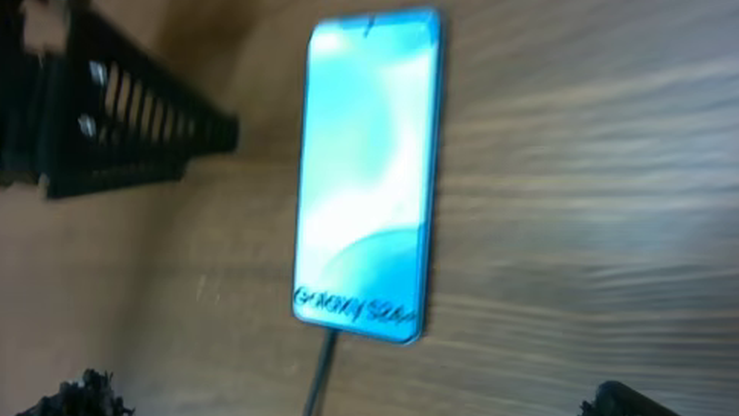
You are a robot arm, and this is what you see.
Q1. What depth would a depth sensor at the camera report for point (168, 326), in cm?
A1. 37.0

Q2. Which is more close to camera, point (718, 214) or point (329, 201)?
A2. point (718, 214)

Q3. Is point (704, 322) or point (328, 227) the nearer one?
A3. point (704, 322)

